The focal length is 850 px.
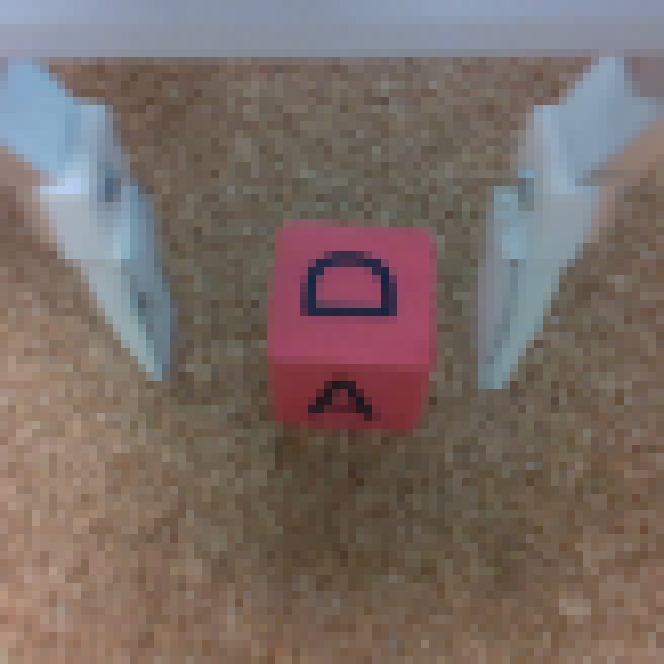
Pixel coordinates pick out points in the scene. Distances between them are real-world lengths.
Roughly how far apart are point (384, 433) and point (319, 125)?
0.308ft

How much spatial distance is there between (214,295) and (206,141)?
0.050m

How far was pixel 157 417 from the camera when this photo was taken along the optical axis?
202mm

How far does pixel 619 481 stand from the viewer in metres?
0.196

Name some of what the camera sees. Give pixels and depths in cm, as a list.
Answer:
- red cube [352,327]: 17.6 cm

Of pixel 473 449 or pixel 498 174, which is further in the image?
pixel 498 174

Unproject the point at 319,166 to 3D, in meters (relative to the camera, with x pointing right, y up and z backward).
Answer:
(-0.003, 0.046, -0.236)

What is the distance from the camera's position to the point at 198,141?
0.239m

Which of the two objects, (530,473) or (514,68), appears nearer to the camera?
(530,473)

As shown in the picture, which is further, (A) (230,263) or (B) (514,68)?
(B) (514,68)

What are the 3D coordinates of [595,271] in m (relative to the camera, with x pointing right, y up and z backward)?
(0.069, 0.016, -0.222)

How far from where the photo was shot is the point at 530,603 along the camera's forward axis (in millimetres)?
184

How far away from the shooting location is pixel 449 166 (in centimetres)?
23.7

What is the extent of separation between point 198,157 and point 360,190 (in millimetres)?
46

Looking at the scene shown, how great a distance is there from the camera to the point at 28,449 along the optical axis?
0.199 meters

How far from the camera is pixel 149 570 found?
186mm

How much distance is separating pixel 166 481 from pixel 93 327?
45 mm

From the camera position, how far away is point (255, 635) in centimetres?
18.0
